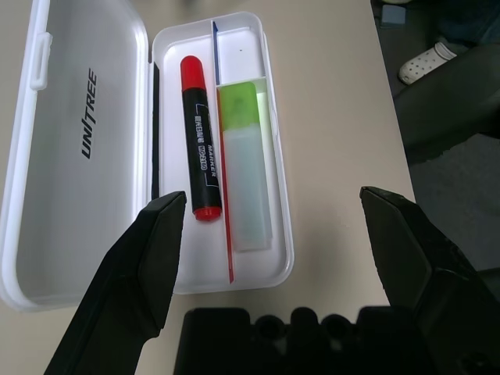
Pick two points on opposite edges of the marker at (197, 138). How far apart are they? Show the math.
Real span ≈ 1.7 cm
Endpoints: (186, 140), (210, 137)
Span in the image = √((210 − 186)² + (140 − 137)²) = 24 px
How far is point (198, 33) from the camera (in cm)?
23.9
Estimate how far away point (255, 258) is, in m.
0.187
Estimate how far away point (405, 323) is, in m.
0.062
